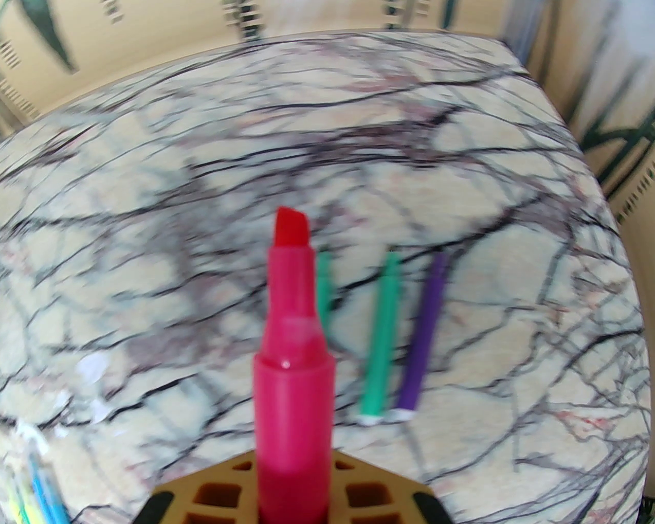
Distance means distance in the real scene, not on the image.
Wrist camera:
**Question:** Measure the spot at 73,378 to the spot at 199,240, straight line. Roughly is fine.
**Answer:** 16 cm.

**Question:** Using depth, how far is the spot at 327,85 from the spot at 209,356? Roughly is fine.
**Answer:** 28 cm.

**Question:** Given 60 cm, is the spot at 545,207 nearer the camera than that? Answer yes or no.
**Answer:** Yes.

